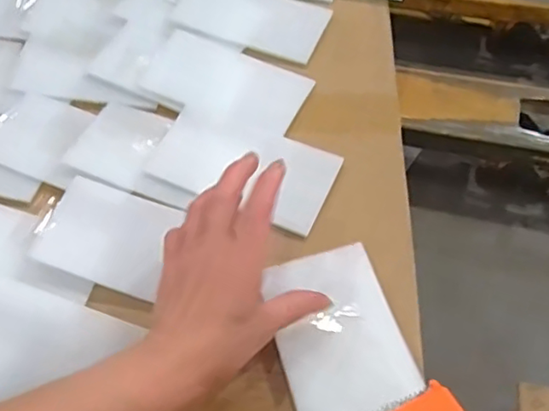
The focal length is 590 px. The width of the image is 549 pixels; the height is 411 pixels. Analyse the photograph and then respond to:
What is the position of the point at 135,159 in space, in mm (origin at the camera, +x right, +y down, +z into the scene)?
(-114, -38, 485)

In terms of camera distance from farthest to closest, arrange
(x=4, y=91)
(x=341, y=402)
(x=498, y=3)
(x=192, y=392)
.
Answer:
(x=498, y=3) > (x=4, y=91) > (x=341, y=402) > (x=192, y=392)

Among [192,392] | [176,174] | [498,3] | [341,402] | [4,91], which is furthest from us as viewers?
[498,3]

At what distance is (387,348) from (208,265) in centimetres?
13.1

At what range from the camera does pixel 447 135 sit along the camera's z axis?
105.4 cm

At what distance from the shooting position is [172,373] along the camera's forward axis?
0.309 meters

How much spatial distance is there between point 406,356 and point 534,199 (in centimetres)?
89.7

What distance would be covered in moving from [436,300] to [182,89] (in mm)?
707

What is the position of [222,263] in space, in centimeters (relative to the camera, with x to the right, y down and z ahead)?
(-3.0, 3.4, 34.0)

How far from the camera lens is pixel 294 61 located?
56.5 cm

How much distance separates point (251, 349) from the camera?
0.340 m

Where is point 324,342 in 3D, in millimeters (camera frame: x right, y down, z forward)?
(33, 90, 386)

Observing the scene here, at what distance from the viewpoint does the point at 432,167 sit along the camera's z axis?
1.214m

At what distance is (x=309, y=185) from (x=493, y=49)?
111.4cm

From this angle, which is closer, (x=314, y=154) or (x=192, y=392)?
(x=192, y=392)

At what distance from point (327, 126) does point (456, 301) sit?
0.657 metres

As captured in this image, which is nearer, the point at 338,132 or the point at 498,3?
the point at 338,132

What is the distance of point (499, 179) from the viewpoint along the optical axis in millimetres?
1177

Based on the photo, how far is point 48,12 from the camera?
1.988 ft

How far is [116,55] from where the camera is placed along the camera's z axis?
564 millimetres

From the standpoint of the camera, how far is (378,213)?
46.6cm

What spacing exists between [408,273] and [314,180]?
4.16 inches

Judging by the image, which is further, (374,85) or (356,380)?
(374,85)
